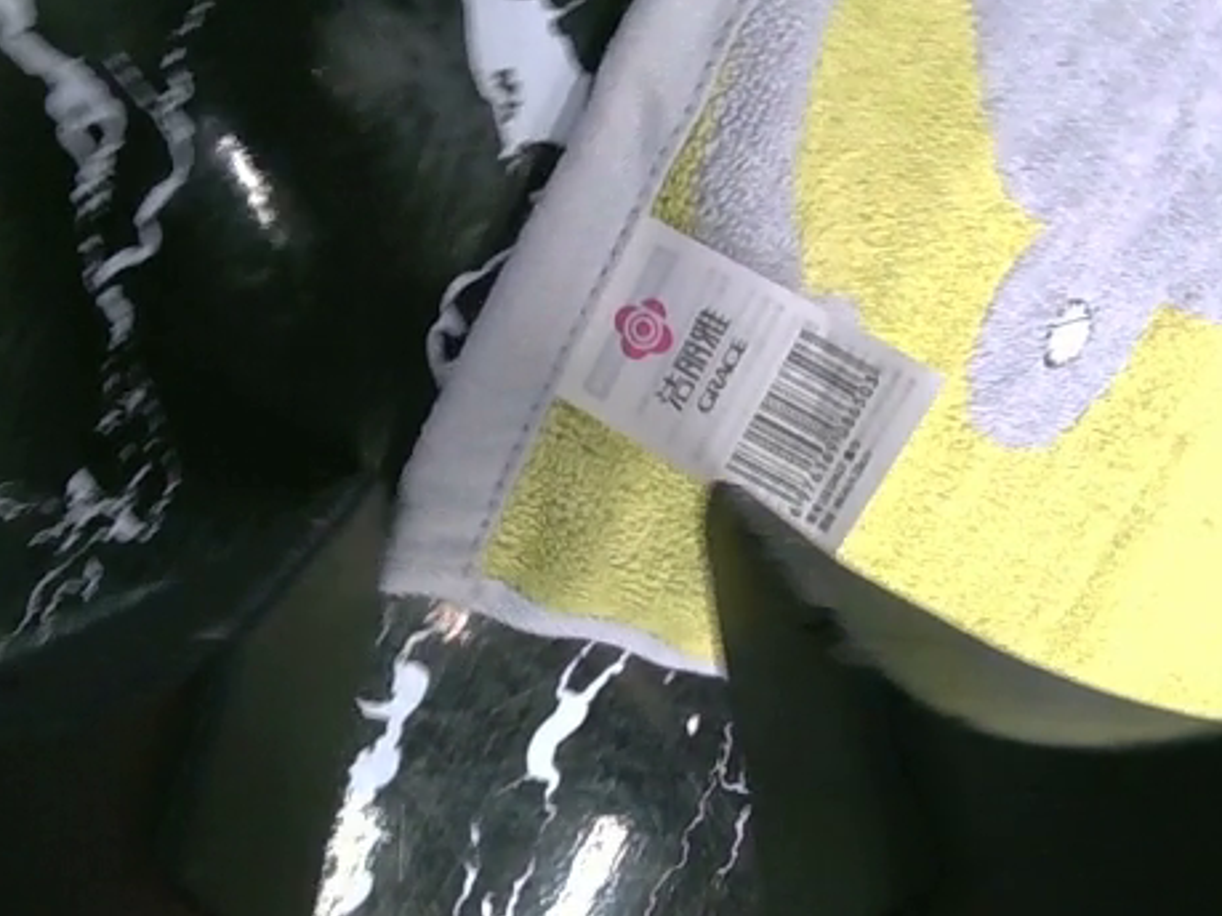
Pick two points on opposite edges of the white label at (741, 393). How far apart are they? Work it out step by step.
True size: about 2.9 cm
Opposite edges: (697, 474), (795, 294)
Apparent size = sqrt((795 - 697)^2 + (474 - 294)^2) = 205 px
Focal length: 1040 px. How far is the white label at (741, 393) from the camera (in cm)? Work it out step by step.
Distance = focal length * true size / apparent size = 1040 * 2.9 / 205 = 14.7 cm
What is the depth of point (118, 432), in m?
0.133
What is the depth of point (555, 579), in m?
0.170
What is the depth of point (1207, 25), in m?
0.190
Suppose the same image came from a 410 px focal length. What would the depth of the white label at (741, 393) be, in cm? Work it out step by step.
Distance = focal length * true size / apparent size = 410 * 2.9 / 205 = 5.8 cm
